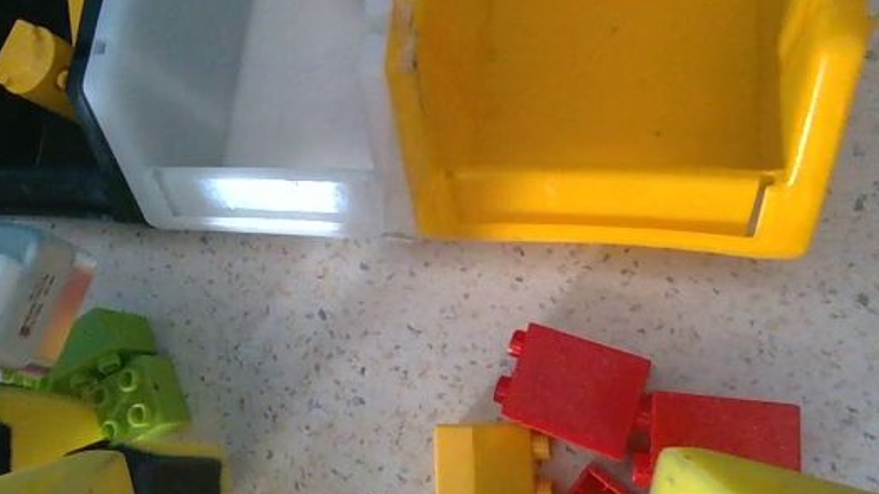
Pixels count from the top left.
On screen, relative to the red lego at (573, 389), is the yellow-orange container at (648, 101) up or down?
up
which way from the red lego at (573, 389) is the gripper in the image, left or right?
left
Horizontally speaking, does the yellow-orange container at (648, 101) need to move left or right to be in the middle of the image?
left
